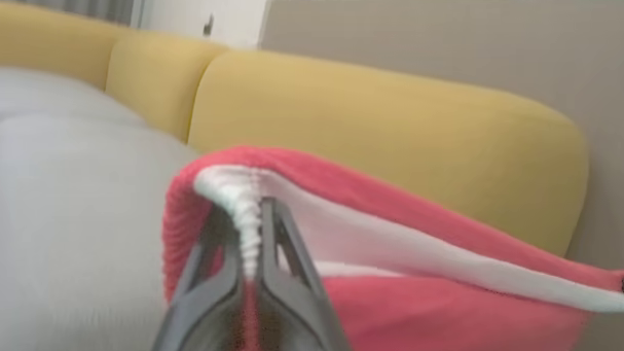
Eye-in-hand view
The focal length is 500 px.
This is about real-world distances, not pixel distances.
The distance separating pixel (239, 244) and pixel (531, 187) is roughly 83 centimeters.
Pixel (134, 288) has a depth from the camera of 58 centimeters.
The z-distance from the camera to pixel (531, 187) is 84 centimeters.
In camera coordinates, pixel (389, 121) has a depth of 95 centimeters.
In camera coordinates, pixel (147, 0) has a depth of 313 centimeters.
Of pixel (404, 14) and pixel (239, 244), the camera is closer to pixel (239, 244).
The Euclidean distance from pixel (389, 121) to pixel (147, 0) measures 269 centimeters.
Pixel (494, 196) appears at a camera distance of 81 centimeters.
